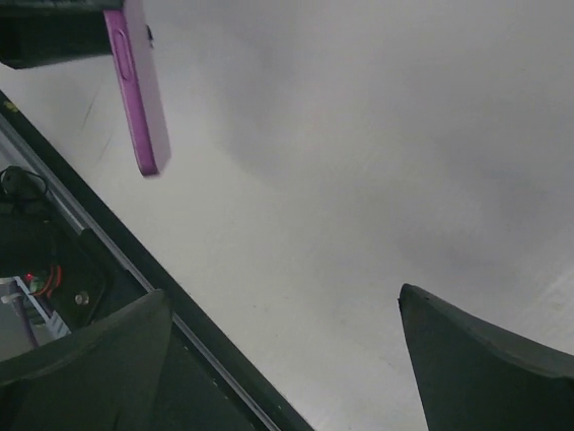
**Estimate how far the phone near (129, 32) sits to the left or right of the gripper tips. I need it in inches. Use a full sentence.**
The sideways correction needed to align the end effector with the phone near (129, 32) is 2.5in left.

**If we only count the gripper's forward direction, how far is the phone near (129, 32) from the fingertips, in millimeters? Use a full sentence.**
To be level with the phone near (129, 32), the gripper must still advance 84mm.

